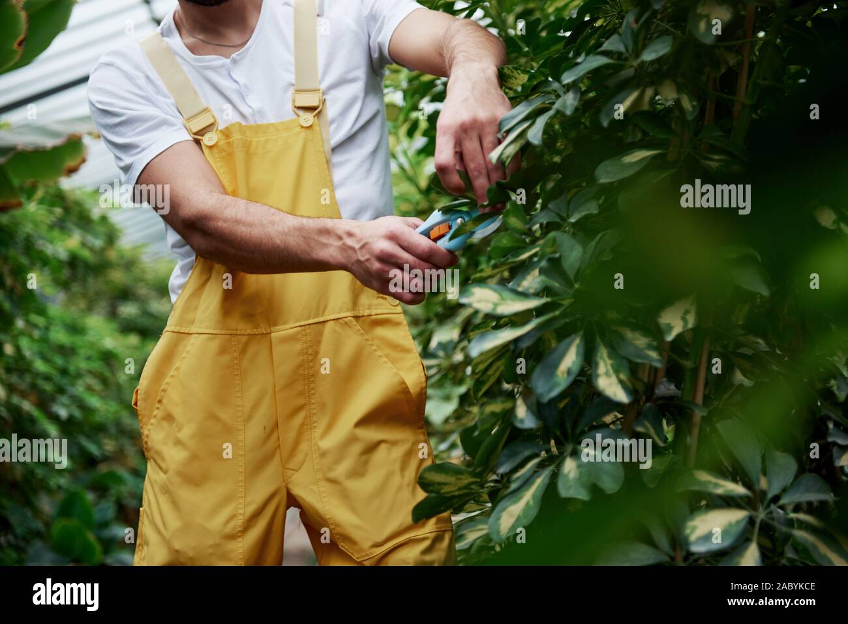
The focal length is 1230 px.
Q: Judging by the image, how wide do you think the pruning shears at pixel (450, 225) is?
A. 0.13 m
B. 0.09 m
C. 0.06 m
D. 0.20 m
A: C
